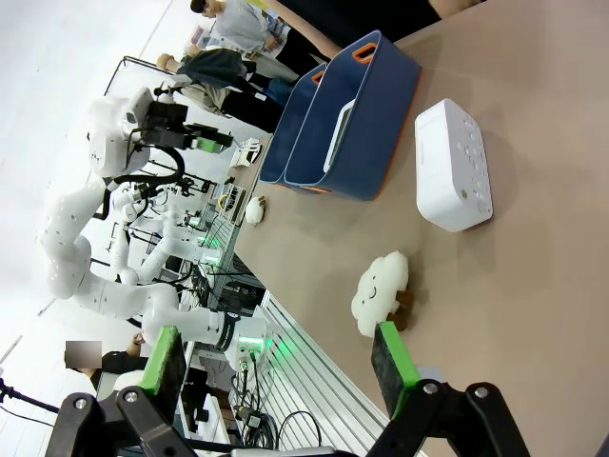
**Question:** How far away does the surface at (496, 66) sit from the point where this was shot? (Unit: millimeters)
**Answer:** The camera is 354 mm from the surface at (496, 66).

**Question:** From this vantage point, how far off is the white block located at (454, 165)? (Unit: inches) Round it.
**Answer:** 12 in from the camera.

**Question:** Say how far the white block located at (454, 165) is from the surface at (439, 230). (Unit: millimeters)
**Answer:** About 105 mm apart.

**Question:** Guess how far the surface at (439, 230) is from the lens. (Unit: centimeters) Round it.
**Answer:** Looks like 38 cm.

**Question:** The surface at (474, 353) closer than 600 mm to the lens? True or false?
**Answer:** true

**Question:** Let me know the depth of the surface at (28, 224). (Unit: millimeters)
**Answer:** Depth: 3720 mm.

